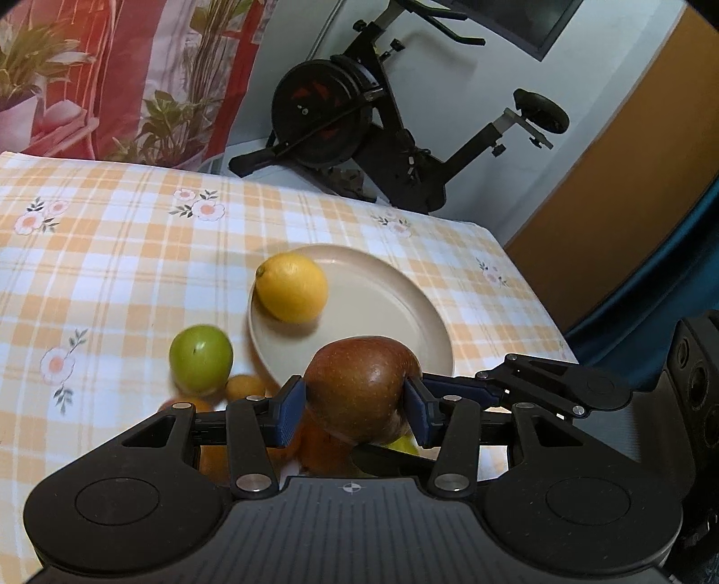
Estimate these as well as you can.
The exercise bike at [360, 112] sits forty-three inches from the camera.
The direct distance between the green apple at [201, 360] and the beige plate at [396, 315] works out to eight inches.
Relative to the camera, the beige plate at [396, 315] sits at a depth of fourteen inches.
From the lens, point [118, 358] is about eight inches away.
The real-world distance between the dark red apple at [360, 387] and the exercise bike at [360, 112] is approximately forty-eight inches.
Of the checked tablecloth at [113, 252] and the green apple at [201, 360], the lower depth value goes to the green apple.
